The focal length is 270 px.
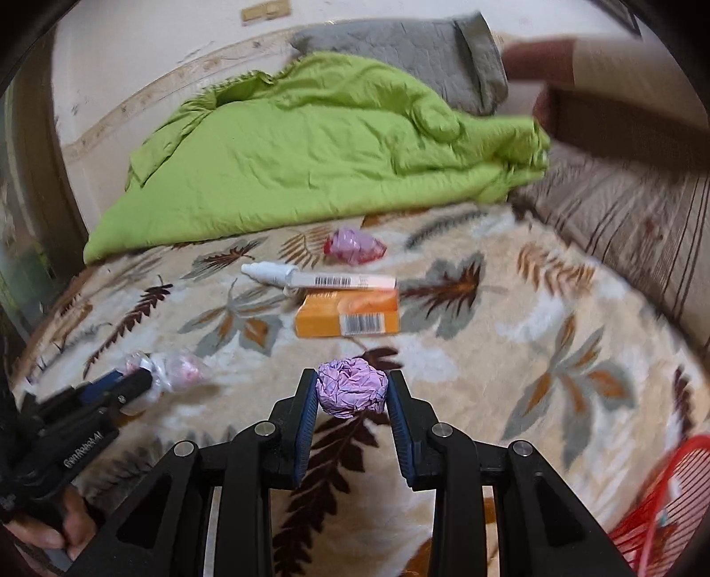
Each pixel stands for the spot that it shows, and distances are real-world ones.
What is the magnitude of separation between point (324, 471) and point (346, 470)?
15 millimetres

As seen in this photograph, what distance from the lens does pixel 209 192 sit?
1.679 ft

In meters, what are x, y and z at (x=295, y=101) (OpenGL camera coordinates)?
(-0.151, 0.566, -0.585)

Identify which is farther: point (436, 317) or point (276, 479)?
point (436, 317)

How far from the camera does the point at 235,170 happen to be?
530 millimetres

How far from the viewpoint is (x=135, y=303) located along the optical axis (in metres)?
0.364

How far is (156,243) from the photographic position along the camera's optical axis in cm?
52.8

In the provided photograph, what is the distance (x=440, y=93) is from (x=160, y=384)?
91.6cm

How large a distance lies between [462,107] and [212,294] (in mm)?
844

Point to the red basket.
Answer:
[665, 511]

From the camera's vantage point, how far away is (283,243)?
45.8 cm

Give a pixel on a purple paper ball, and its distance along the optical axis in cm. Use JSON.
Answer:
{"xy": [351, 386], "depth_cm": 12.3}

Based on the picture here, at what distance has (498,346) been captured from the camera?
0.229 m

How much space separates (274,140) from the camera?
0.543m

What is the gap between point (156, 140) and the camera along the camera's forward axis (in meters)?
0.528

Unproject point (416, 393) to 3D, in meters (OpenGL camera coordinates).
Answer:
(0.053, -0.069, -0.207)

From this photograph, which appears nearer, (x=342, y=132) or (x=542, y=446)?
(x=542, y=446)

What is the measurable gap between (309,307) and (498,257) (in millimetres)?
262

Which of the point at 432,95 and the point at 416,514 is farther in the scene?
the point at 432,95
